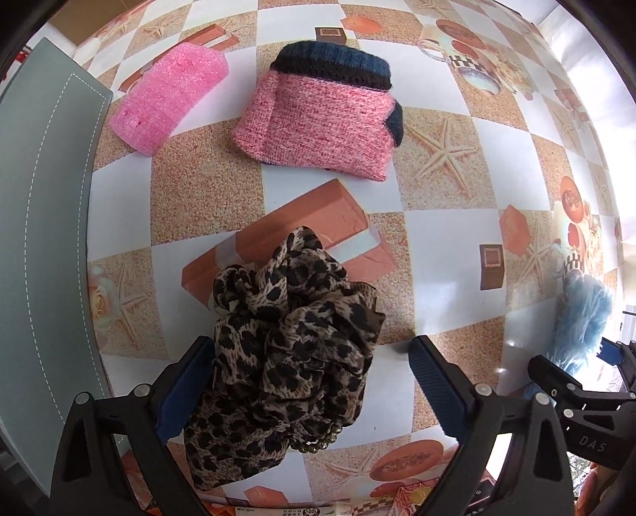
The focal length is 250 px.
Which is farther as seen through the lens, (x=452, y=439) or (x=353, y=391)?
(x=452, y=439)

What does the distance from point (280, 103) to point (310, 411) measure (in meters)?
0.112

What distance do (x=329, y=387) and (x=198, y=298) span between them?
7.5 cm

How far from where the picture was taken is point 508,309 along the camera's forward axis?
0.367 feet

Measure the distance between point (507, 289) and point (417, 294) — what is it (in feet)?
0.214

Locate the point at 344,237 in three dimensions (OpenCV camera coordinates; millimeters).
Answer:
(15, -15, 110)

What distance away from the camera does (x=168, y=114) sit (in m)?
0.093

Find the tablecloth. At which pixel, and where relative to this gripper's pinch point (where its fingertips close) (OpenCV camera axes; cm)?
(437, 258), offset (6.3, -4.1, -2.0)

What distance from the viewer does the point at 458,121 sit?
108 mm

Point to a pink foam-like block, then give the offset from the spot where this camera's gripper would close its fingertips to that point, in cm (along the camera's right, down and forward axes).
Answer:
(169, 97), offset (-7.4, -12.5, -4.3)

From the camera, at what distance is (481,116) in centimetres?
10.7

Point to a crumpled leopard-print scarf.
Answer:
[292, 357]

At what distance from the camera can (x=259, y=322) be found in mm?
82

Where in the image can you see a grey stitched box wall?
(44, 238)

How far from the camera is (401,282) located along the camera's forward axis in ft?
0.364

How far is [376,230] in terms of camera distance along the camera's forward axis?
110 millimetres

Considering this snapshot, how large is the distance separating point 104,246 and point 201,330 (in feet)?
0.282

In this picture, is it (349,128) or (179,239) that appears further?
(179,239)

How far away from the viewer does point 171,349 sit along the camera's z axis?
11.2 cm

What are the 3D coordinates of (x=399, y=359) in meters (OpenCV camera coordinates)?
(0.044, 0.045, 0.112)
